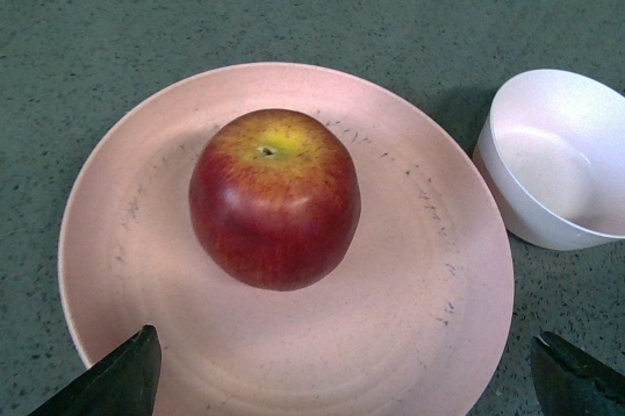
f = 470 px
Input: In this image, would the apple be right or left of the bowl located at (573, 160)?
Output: left
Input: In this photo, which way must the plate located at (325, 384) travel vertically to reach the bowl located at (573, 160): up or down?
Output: up
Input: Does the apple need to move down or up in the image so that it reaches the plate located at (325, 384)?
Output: down
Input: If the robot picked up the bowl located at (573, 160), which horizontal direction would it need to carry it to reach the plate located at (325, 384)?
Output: left
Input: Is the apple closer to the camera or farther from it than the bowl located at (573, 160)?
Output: closer
